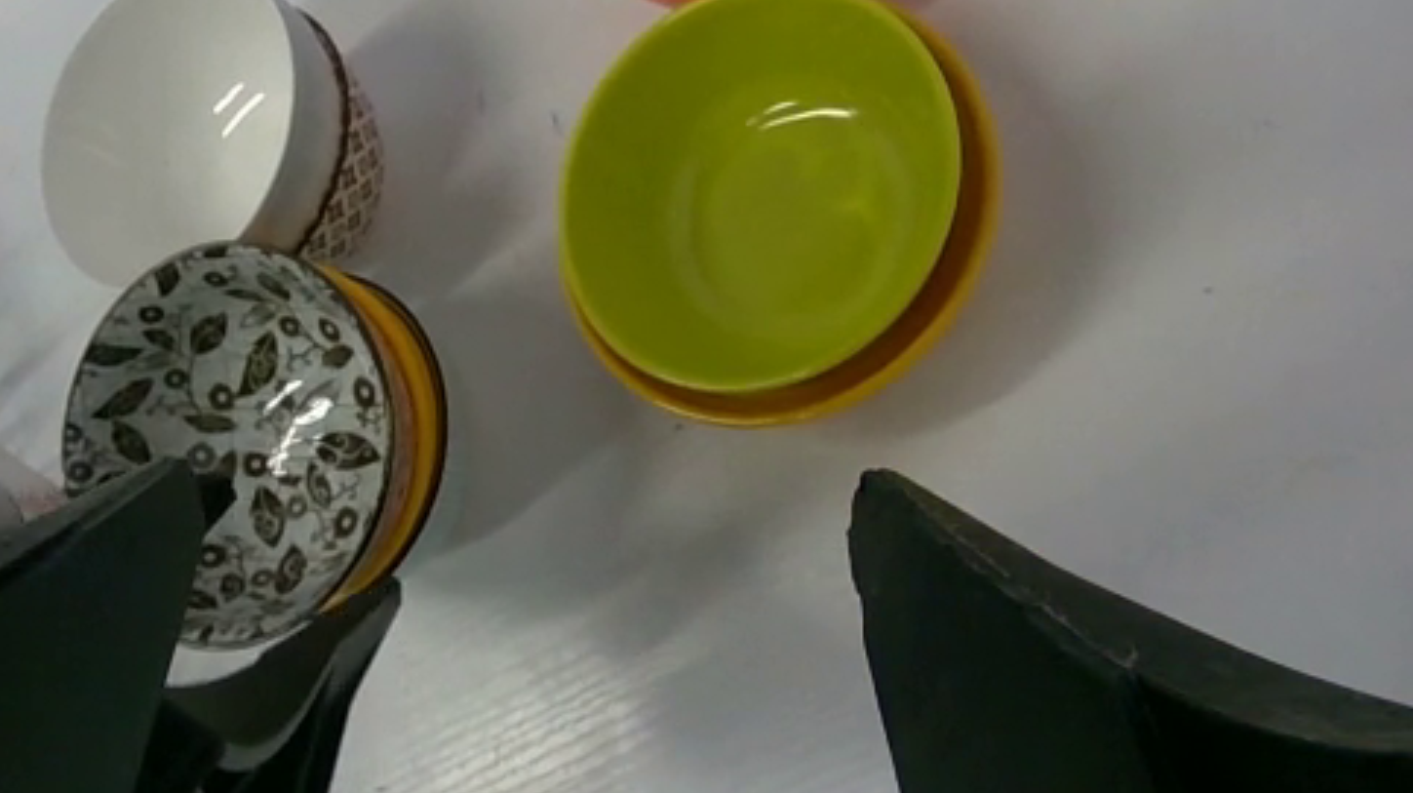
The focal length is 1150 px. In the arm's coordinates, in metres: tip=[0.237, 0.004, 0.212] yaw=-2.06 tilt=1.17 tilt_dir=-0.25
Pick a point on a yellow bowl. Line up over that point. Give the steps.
Yellow bowl: at (940, 299)
Where the gripper would land: (909, 567)
Gap right in the image ≈ 0.024 m
Gap up in the image ≈ 0.064 m
Image right, in the arm's axes = (cos(yaw), sin(yaw)) = (cos(-2.06), sin(-2.06)) = (-0.470, -0.883)
Image up, in the arm's axes = (-sin(yaw), cos(yaw)) = (0.883, -0.470)
Move = gap right · image right + gap up · image up = 0.024 · (-0.470, -0.883) + 0.064 · (0.883, -0.470) = (0.045, -0.051) m
Goal = tip + move = (0.237, 0.004) + (0.045, -0.051) = (0.282, -0.047) m
Distance to move = √(0.045² + (-0.051)²) = 0.068 m
Lined up before moving (within 0.02 m)? 0.068 ≥ 0.02, so no
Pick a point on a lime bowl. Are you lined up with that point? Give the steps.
Lime bowl: at (765, 156)
Where the gripper would land: (909, 567)
Gap right in the image ≈ -0.030 m
Gap up in the image ≈ 0.124 m
Image right, in the arm's axes = (cos(yaw), sin(yaw)) = (cos(-2.06), sin(-2.06)) = (-0.470, -0.883)
Image up, in the arm's axes = (-sin(yaw), cos(yaw)) = (0.883, -0.470)
Move = gap right · image right + gap up · image up = -0.030 · (-0.470, -0.883) + 0.124 · (0.883, -0.470) = (0.124, -0.032) m
Goal = tip + move = (0.237, 0.004) + (0.124, -0.032) = (0.361, -0.028) m
Distance to move = √(0.124² + (-0.032)²) = 0.128 m
Lined up (within 0.02 m)? 0.128 ≥ 0.02, so no
